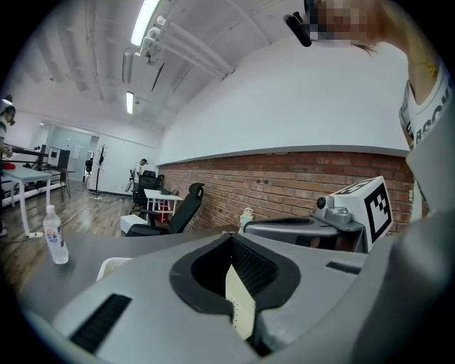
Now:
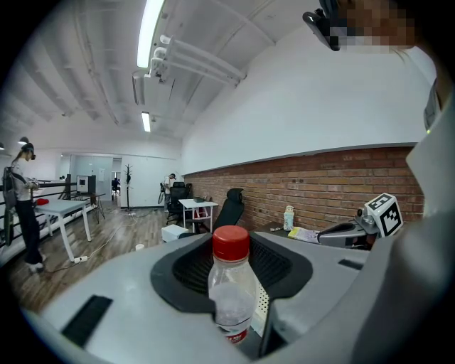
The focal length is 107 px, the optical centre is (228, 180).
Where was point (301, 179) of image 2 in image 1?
[267, 180]
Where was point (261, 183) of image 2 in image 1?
[226, 180]
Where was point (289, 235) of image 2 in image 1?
hidden
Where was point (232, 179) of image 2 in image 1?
[199, 174]
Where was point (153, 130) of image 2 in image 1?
[136, 113]
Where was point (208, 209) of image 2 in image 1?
[171, 203]
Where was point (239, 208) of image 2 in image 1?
[195, 204]
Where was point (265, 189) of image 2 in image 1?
[228, 187]
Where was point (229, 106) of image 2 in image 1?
[211, 98]
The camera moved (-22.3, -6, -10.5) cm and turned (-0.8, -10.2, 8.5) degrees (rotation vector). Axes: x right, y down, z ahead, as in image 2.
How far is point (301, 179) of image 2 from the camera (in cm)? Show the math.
Same point in image 1: (267, 180)
Lens distortion: too large to triangulate
Depth by eye ≈ 87.1 cm
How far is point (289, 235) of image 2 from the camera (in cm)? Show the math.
Same point in image 1: hidden, so can't triangulate
Depth by eye ≈ 72.7 cm
